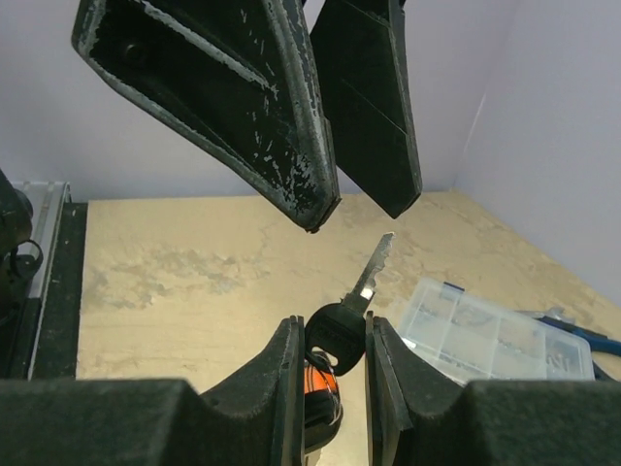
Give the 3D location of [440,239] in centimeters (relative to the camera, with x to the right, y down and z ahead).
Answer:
(21.8, 1.1, 69.2)

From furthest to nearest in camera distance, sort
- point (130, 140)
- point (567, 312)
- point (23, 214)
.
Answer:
point (130, 140)
point (567, 312)
point (23, 214)

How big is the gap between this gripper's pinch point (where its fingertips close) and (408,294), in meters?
0.420

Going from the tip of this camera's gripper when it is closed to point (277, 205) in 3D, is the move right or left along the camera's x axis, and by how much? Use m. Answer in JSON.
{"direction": "left", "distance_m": 0.018}

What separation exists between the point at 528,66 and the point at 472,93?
112 mm

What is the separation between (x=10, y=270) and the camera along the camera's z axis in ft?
1.488

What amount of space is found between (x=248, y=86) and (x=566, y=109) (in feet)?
2.387

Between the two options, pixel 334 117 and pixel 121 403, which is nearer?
pixel 121 403

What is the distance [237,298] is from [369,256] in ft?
0.697

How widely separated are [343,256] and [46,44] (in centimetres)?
46.4

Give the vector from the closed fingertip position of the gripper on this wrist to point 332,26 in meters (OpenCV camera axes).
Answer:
(-0.001, -0.106, 0.013)

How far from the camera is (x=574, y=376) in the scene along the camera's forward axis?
1.303ft

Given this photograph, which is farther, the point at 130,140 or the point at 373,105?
the point at 130,140

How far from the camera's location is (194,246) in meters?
0.572

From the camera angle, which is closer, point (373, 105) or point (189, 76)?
point (189, 76)

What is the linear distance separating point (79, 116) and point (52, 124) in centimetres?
3.5

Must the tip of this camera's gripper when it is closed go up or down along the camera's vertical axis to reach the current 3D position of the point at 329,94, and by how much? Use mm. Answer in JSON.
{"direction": "up", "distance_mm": 82}

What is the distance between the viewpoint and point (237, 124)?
11.8cm

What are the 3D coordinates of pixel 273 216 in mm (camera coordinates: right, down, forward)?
(-57, -25, 673)

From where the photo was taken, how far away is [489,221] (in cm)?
78.8

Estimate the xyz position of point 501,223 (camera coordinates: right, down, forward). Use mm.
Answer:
(367, -18, 784)

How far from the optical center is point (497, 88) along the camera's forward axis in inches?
31.42

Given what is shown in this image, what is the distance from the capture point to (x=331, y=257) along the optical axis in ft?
1.954

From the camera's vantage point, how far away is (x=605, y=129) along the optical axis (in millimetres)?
609

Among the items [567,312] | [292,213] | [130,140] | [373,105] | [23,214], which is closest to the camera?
[292,213]

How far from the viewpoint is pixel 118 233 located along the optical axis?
0.571 meters
